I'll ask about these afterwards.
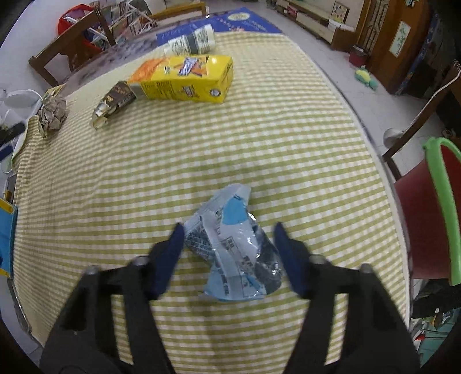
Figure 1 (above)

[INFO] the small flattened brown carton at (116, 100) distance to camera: 7 inches
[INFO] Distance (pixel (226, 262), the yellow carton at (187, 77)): 7 inches
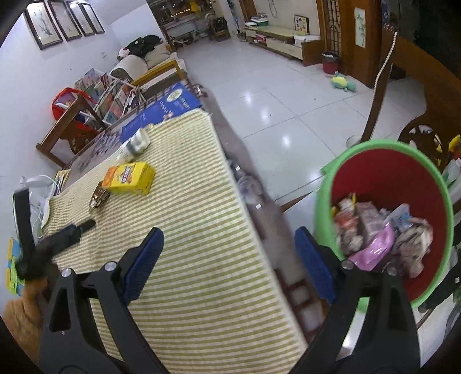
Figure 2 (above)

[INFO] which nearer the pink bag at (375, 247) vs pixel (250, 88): The pink bag at (375, 247)
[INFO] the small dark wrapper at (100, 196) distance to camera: 13 inches
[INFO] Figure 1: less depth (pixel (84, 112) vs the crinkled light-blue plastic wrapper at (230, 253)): The crinkled light-blue plastic wrapper at (230, 253)
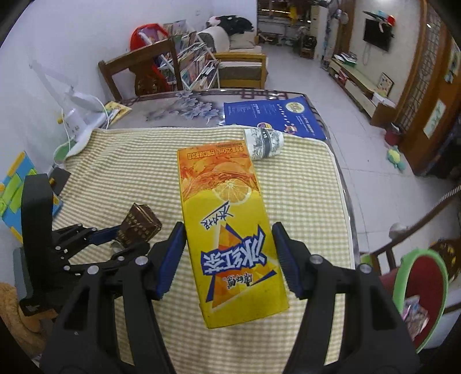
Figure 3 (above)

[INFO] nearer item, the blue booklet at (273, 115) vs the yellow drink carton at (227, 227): The yellow drink carton
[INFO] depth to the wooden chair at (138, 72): 27 inches
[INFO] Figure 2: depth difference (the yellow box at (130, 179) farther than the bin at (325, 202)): 5 inches
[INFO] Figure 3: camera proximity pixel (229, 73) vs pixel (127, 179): Pixel (127, 179)
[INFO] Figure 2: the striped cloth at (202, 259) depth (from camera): 9 inches
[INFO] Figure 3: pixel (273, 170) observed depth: 14 inches
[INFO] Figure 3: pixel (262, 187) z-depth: 13 inches
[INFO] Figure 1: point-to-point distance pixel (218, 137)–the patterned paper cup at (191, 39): 7 inches
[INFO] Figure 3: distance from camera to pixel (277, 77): 96 inches
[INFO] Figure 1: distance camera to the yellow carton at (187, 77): 6 inches
